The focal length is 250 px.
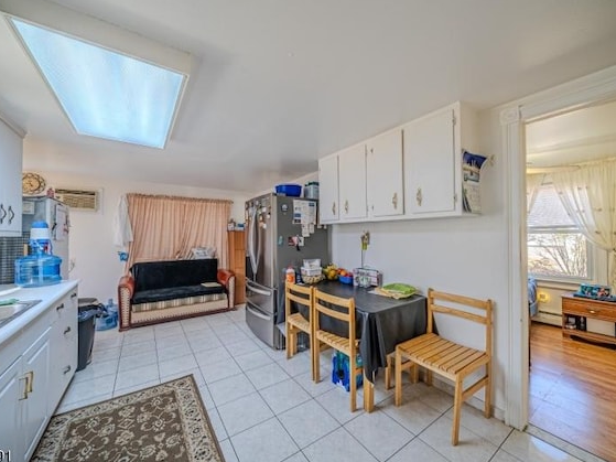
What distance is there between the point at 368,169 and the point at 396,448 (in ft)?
6.95

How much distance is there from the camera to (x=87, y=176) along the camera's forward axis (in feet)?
12.8

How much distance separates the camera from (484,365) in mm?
1850

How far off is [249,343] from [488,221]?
9.08ft

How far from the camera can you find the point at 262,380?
224 cm

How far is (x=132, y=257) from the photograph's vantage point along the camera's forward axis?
4.13 meters

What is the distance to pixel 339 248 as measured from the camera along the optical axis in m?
3.22

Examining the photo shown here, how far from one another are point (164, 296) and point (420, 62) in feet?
13.5

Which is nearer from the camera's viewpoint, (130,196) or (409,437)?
(409,437)

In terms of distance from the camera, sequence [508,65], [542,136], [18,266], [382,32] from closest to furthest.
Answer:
[382,32]
[508,65]
[18,266]
[542,136]

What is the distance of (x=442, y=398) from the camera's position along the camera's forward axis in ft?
6.65

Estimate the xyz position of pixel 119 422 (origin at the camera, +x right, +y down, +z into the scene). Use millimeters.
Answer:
(-1333, 1354, 1735)

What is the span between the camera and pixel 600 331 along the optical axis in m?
2.94

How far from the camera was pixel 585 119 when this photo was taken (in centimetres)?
209

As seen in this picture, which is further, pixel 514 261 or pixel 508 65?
pixel 514 261

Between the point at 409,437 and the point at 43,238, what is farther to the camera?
the point at 43,238

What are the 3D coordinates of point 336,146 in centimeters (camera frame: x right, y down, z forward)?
(30, -90, 260)

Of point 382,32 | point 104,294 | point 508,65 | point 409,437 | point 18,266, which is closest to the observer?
point 382,32

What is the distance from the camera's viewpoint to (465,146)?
175 cm

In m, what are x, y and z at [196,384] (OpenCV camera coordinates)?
(-1.00, 1.36, 2.20)

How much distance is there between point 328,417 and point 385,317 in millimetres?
830

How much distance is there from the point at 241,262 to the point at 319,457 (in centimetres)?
370

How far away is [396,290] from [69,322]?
283 centimetres
